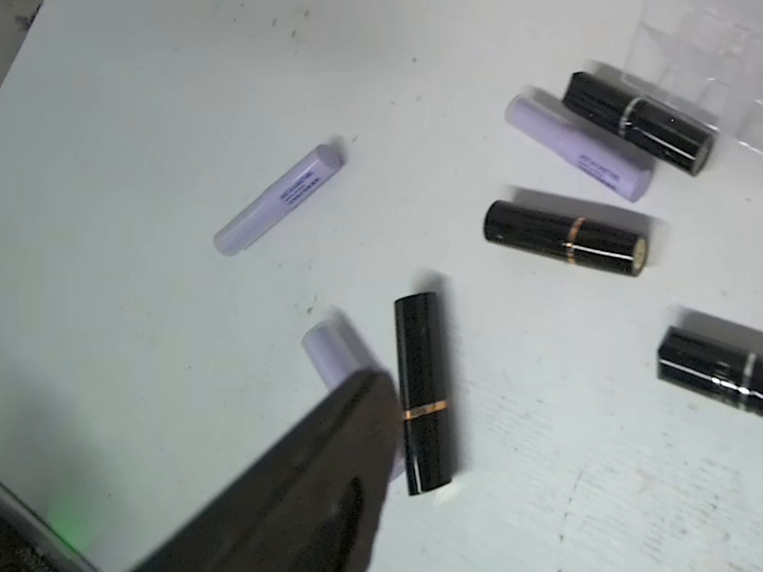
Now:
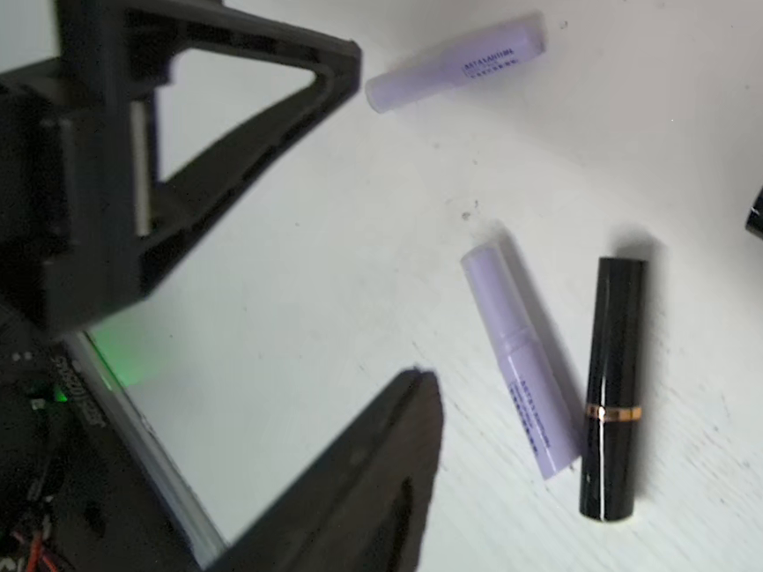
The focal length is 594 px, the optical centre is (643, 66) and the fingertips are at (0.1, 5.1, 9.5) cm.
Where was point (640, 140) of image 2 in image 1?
[417, 205]
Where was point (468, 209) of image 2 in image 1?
[310, 305]
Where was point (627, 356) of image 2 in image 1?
[425, 364]
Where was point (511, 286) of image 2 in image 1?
[343, 349]
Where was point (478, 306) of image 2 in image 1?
[319, 373]
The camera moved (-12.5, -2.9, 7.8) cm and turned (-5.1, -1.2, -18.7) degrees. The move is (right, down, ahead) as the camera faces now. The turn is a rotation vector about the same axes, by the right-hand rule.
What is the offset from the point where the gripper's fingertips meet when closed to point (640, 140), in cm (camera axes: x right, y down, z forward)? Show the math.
Same point in image 1: (417, 205)
Lens distortion: small
With the camera's turn undone = (417, 205) rotated by (5.1, 1.2, 18.7) degrees = (410, 75)
Shift in x = 410 - 640 = -230 px
Pixels from centre = 410 - 643 = -233 px
Depth = (focal length * move right - pixels from centre * move ahead) / shift = (594 * (-12.5) - (-233) * 7.8) / (-230) = (-7425 - (-1817.4)) / (-230) = -5607.6 / (-230) = 24.4 cm
Right of the camera ≈ -0.1 cm
Down from the camera ≈ 2.8 cm
Offset = (right, down, depth) - fingertips = (-0.1, 2.8, 24.4) - (0.1, 5.1, 9.5) = (-0.2, -2.3, 14.9) cm
Is that point where the fingertips would close? no
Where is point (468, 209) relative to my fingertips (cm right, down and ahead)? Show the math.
Same point in image 1: (310, 305)
Lens distortion: small
With the camera's turn undone = (310, 305) rotated by (5.1, 1.2, 18.7) degrees = (285, 132)
Shift in x = 285 - 468 = -183 px
Pixels from centre = 285 - 643 = -358 px
Depth = (focal length * move right - pixels from centre * move ahead) / shift = (594 * (-12.5) - (-358) * 7.8) / (-183) = (-7425 - (-2792.4)) / (-183) = -4632.6 / (-183) = 25.3 cm
Right of the camera ≈ -7.5 cm
Down from the camera ≈ 5.7 cm
Offset = (right, down, depth) - fingertips = (-7.5, 5.7, 25.3) - (0.1, 5.1, 9.5) = (-7.6, 0.6, 15.8) cm
Is that point where the fingertips would close? no
